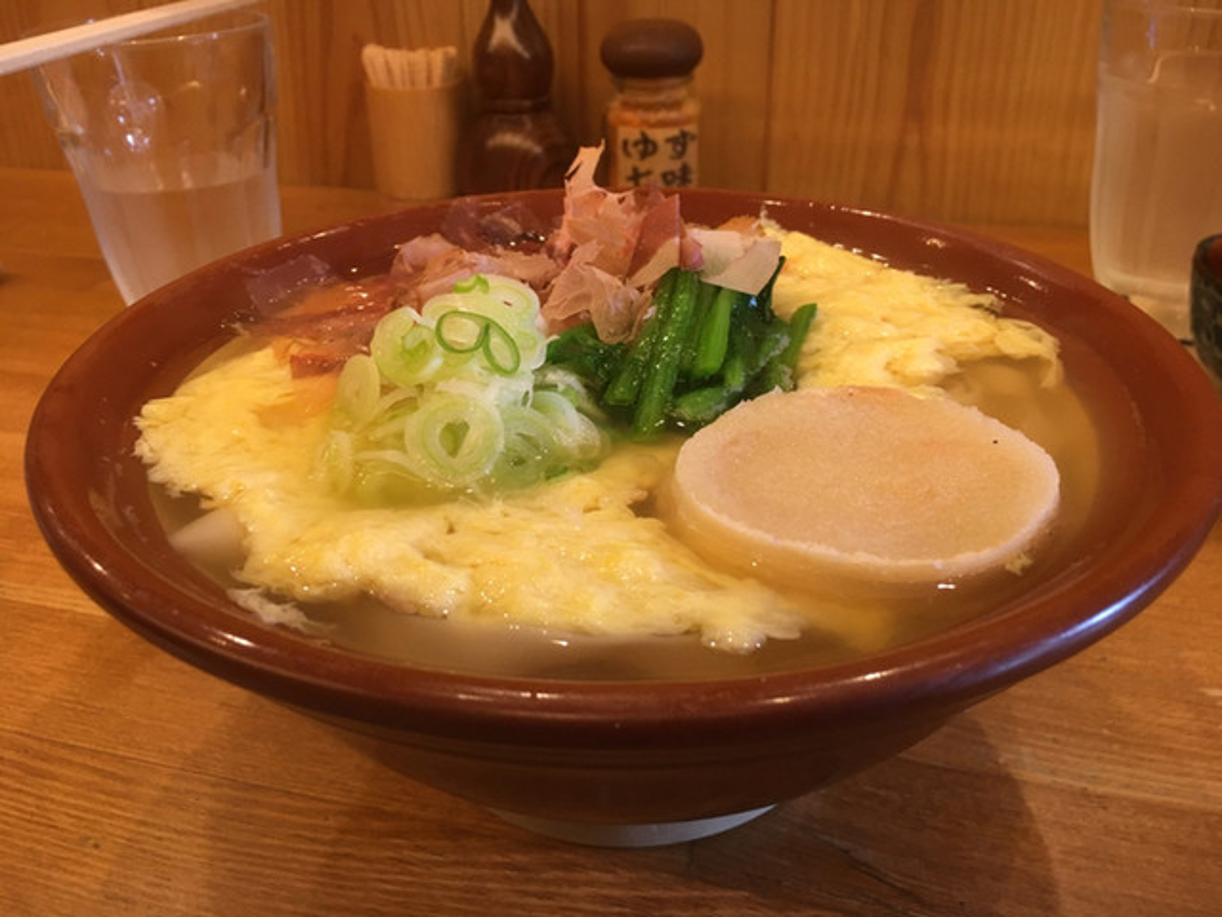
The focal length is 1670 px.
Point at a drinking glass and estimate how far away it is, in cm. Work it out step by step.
Position in the image: (170, 146)
Edge pixels: (155, 287), (182, 27)
Size in pixels = sqrt((182 - 155)^2 + (287 - 27)^2) = 261 px
Actual size: about 8.3 cm
Depth = focal length * actual size / size in pixels = 1670 * 8.3 / 261 = 53.1 cm
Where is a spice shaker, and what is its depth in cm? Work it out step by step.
Position in the image: (652, 104)
Edge pixels: (652, 20), (653, 182)
Size in pixels = sqrt((653 - 652)^2 + (182 - 20)^2) = 162 px
Actual size: about 5.6 cm
Depth = focal length * actual size / size in pixels = 1670 * 5.6 / 162 = 57.7 cm
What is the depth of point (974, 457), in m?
0.36
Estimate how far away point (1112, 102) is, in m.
0.53
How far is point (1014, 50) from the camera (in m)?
0.58
